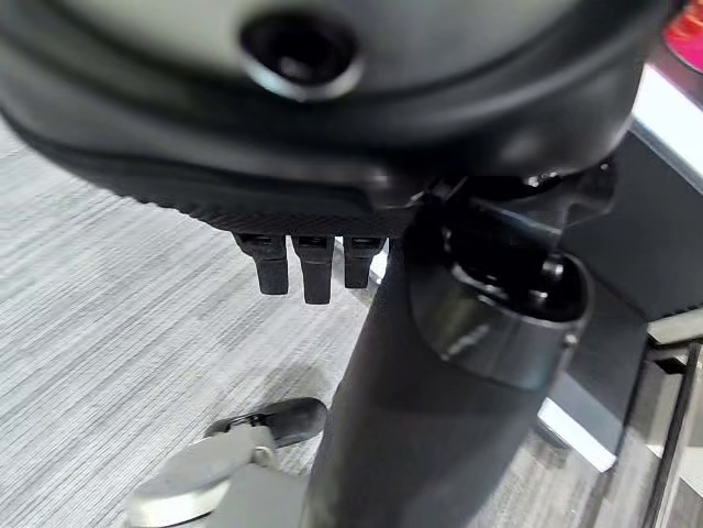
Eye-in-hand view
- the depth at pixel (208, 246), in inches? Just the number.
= 25.5
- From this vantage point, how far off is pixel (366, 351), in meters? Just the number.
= 0.092
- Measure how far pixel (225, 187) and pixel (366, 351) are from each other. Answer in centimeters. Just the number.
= 5.4
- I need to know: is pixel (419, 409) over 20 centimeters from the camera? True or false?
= false
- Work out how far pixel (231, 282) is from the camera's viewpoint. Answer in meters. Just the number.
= 0.638
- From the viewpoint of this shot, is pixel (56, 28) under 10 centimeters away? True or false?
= true
